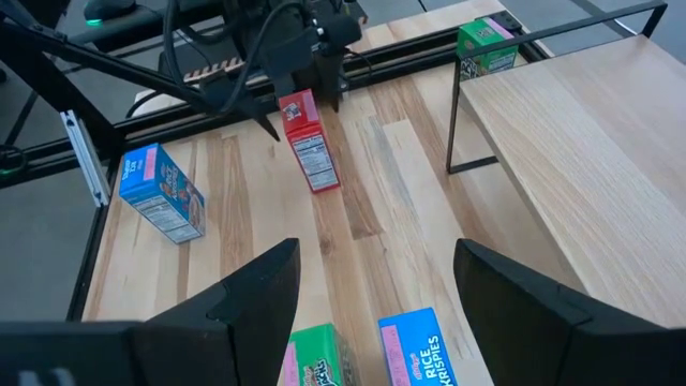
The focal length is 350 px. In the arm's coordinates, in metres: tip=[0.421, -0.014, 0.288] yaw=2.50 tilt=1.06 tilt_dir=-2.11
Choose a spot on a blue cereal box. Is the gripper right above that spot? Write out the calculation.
Blue cereal box: at (158, 191)
Where the gripper would land: (408, 375)
Gap right in the image ~ -0.264 m
Gap up in the image ~ 0.201 m
Image right, in the arm's axes = (cos(yaw), sin(yaw)) = (cos(2.50), sin(2.50)) = (-0.801, 0.598)
Image up, in the arm's axes = (-sin(yaw), cos(yaw)) = (-0.598, -0.801)
Move = gap right * image right + gap up * image up = -0.264 * (-0.801, 0.598) + 0.201 * (-0.598, -0.801) = (0.091, -0.319) m
New position = tip + move = (0.421, -0.014) + (0.091, -0.319) = (0.512, -0.333) m
Length of the move = sqrt(0.091**2 + (-0.319)**2) = 0.332 m
Lined up (within 0.02 m)? 0.332 >= 0.02, so no
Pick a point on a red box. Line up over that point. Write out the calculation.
Red box: at (303, 130)
Where the gripper would land: (408, 375)
Gap right in the image ~ -0.092 m
Gap up in the image ~ 0.262 m
Image right, in the arm's axes = (cos(yaw), sin(yaw)) = (cos(2.50), sin(2.50)) = (-0.801, 0.598)
Image up, in the arm's axes = (-sin(yaw), cos(yaw)) = (-0.598, -0.801)
Move = gap right * image right + gap up * image up = -0.092 * (-0.801, 0.598) + 0.262 * (-0.598, -0.801) = (-0.083, -0.265) m
New position = tip + move = (0.421, -0.014) + (-0.083, -0.265) = (0.338, -0.279) m
Length of the move = sqrt((-0.083)**2 + (-0.265)**2) = 0.278 m
Lined up before the move (within 0.02 m)? 0.278 >= 0.02, so no
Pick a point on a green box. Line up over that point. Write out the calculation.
Green box: at (482, 32)
Where the gripper would land: (408, 375)
Gap right in the image ~ 0.139 m
Gap up in the image ~ 0.390 m
Image right, in the arm's axes = (cos(yaw), sin(yaw)) = (cos(2.50), sin(2.50)) = (-0.801, 0.598)
Image up, in the arm's axes = (-sin(yaw), cos(yaw)) = (-0.598, -0.801)
Move = gap right * image right + gap up * image up = 0.139 * (-0.801, 0.598) + 0.390 * (-0.598, -0.801) = (-0.345, -0.229) m
New position = tip + move = (0.421, -0.014) + (-0.345, -0.229) = (0.076, -0.243) m
Length of the move = sqrt((-0.345)**2 + (-0.229)**2) = 0.414 m
Lined up before the move (within 0.02 m)? 0.414 >= 0.02, so no
